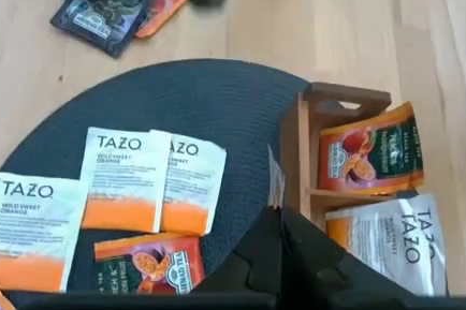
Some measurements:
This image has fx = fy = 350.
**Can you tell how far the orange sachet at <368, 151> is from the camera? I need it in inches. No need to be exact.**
Roughly 11 in.

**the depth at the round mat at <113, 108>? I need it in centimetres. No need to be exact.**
Maybe 29 cm.

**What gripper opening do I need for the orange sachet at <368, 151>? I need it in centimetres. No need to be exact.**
About 8 cm.

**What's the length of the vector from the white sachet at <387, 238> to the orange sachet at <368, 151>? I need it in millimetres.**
About 69 mm apart.

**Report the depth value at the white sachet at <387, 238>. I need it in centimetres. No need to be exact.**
That's 24 cm.

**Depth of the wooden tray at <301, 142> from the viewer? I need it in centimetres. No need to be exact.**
Somewhere near 26 cm.

